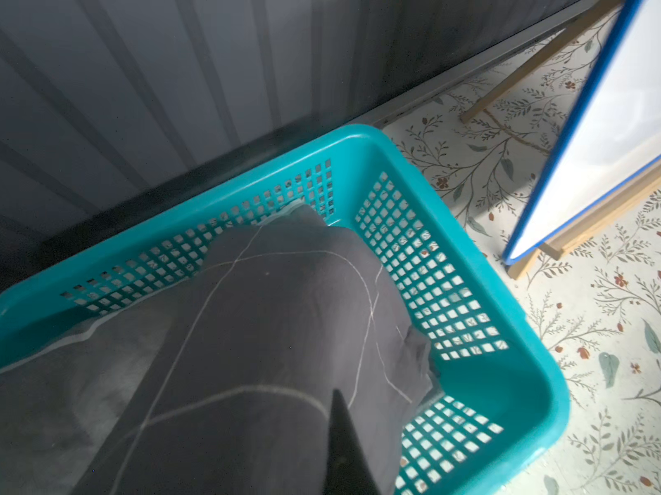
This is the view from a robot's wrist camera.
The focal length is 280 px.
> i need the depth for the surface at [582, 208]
approximately 261 mm
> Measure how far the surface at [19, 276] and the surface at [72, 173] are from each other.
approximately 159 mm
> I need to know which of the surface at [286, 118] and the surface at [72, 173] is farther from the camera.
the surface at [286, 118]
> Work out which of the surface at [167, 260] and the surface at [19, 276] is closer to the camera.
the surface at [167, 260]
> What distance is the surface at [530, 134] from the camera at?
approximately 390 mm
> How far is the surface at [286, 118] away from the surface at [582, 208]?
approximately 307 mm
